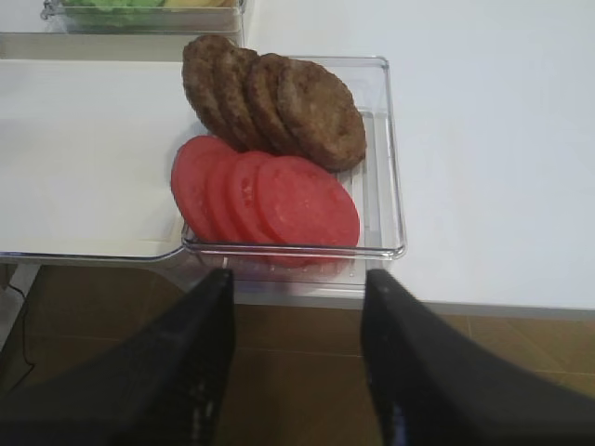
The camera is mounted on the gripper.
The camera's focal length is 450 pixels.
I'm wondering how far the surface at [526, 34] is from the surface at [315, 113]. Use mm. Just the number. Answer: 293
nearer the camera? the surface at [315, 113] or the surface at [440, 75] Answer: surface at [315, 113]
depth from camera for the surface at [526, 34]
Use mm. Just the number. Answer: 472
